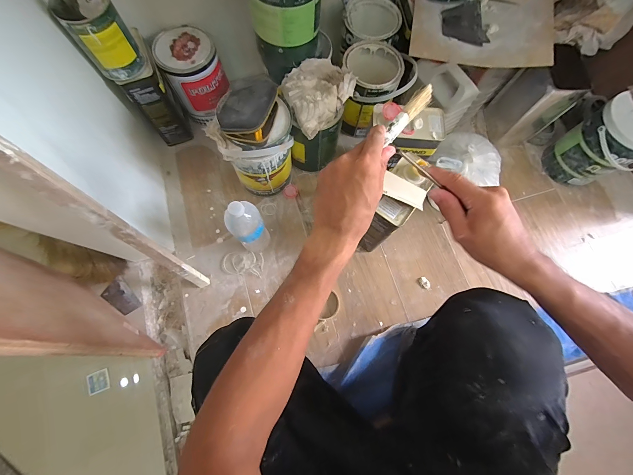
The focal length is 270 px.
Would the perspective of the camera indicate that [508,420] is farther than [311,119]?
No

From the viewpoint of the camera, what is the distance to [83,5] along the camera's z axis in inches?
19.04

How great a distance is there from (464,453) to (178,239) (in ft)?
2.545

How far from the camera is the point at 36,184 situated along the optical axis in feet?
1.077

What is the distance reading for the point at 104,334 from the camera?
49.2 cm

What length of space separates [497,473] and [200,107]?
0.990 m

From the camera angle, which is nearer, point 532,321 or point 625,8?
point 532,321

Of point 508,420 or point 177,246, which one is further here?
point 177,246

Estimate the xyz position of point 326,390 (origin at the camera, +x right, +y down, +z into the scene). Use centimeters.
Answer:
(1.4, 22.4, 39.3)

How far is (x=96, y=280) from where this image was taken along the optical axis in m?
0.738

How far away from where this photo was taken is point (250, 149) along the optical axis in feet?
1.980

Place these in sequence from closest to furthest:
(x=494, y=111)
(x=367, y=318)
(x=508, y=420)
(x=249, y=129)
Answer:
(x=508, y=420) < (x=249, y=129) < (x=367, y=318) < (x=494, y=111)

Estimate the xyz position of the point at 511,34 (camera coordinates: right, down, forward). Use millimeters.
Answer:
(492, -514, 678)

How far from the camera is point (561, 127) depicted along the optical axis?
932mm

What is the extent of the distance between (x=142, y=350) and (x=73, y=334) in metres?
0.182

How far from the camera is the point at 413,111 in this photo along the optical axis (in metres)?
0.321

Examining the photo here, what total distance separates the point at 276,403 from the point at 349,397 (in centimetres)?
46.4

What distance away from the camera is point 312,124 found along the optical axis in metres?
0.640

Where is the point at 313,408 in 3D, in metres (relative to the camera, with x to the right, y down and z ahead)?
(-0.004, 0.220, 0.345)

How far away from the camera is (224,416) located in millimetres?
247

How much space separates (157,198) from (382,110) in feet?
2.092

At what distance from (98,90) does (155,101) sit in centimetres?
11.7

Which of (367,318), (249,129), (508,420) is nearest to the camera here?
(508,420)
